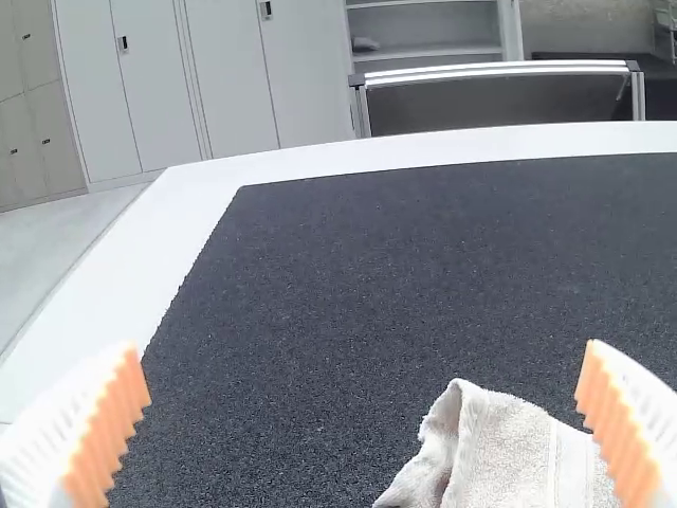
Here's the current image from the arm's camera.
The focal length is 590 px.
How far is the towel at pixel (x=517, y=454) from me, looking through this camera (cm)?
29.2 cm
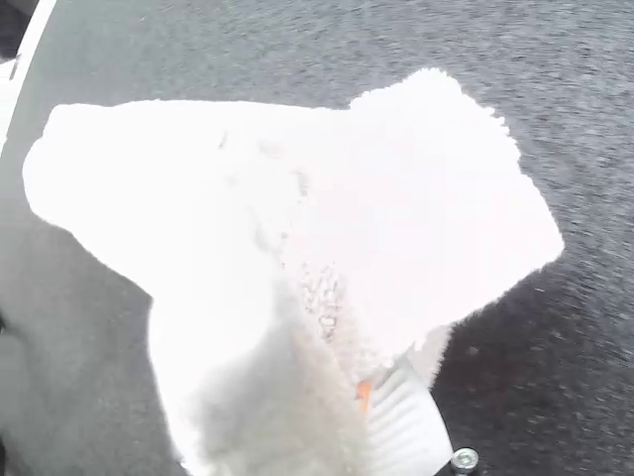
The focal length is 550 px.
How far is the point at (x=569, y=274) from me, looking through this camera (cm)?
14.8 cm
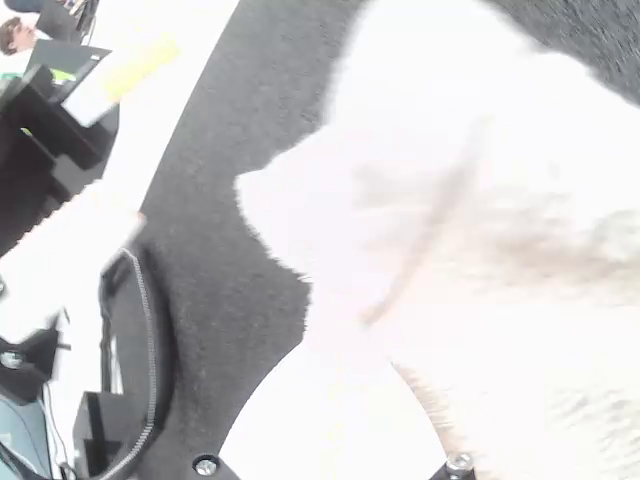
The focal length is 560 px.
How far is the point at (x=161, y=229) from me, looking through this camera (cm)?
35.9 cm
